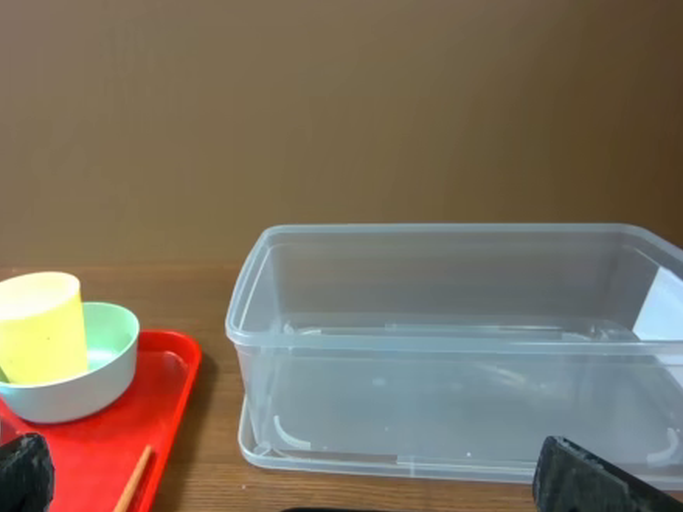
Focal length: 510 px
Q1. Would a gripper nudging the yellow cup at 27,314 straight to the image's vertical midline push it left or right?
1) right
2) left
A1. 1)

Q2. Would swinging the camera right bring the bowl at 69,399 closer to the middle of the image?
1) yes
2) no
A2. 2)

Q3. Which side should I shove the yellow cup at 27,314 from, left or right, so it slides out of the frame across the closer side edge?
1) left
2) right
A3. 2)

